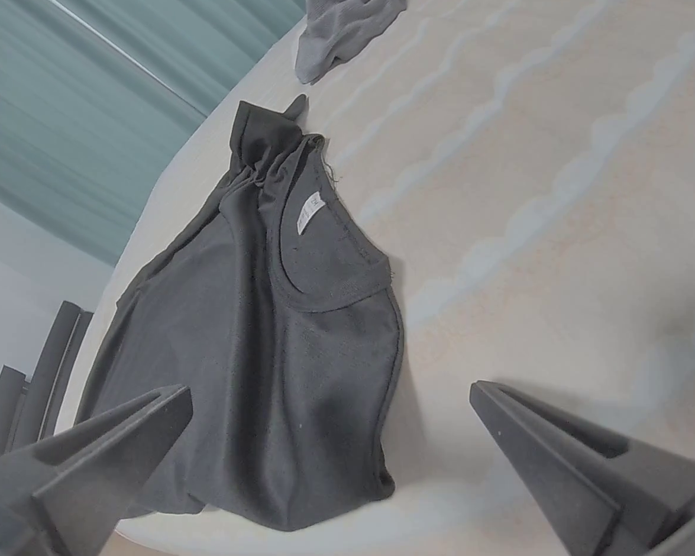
### What depth would a depth sensor at the camera report for pixel x=321, y=83?
approx. 34.9 centimetres

### Looking at this photo, what's the depth of pixel x=490, y=257?
approx. 12.4 centimetres

### Depth estimate for pixel x=484, y=503, please.
approx. 8.9 centimetres

### At what distance from the camera does pixel x=461, y=252 appear?
approx. 13.4 centimetres

### What's the distance to pixel x=58, y=246 from the camera position?
approx. 180.0 centimetres

